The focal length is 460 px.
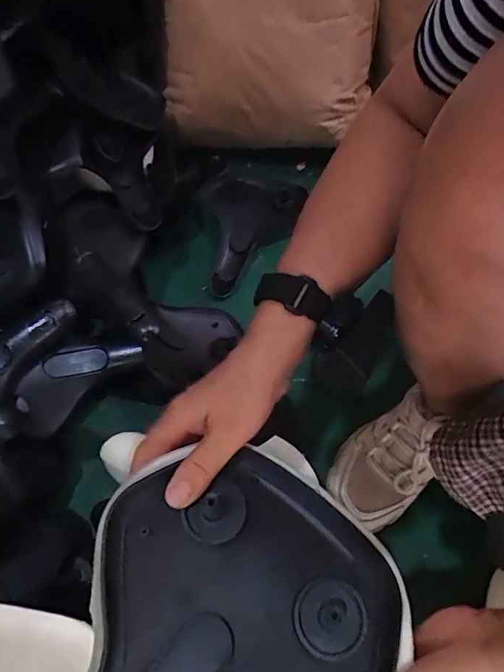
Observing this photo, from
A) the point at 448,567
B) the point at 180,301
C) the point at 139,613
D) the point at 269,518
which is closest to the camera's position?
the point at 139,613

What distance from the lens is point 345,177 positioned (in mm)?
329

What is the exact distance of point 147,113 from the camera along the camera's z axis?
0.67 metres

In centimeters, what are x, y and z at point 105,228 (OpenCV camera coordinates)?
(-20.0, -14.6, 63.5)

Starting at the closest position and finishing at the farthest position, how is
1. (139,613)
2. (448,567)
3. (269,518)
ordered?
1. (139,613)
2. (269,518)
3. (448,567)

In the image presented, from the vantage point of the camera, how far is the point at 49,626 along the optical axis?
1.214 ft

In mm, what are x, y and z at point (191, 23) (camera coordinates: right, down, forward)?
(-80, -413, 622)

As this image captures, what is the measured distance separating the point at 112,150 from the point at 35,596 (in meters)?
0.56

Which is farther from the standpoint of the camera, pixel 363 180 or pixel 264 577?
pixel 363 180

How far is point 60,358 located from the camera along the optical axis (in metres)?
0.58

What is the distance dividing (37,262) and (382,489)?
1.587 feet

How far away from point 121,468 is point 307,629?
342 mm

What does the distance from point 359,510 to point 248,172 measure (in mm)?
583

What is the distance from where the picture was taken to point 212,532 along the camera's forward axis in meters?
0.28

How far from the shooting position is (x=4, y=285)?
0.56m

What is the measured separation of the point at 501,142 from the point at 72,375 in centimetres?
54.1

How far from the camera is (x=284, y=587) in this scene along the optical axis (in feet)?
0.91

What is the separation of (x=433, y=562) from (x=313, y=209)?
42.0 centimetres

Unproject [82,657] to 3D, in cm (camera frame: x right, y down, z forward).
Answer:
(-13.7, 26.0, 36.8)

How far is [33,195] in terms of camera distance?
22.78 inches

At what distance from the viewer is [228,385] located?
30.2 centimetres

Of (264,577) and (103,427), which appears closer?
(264,577)

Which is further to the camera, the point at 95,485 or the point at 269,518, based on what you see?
the point at 95,485
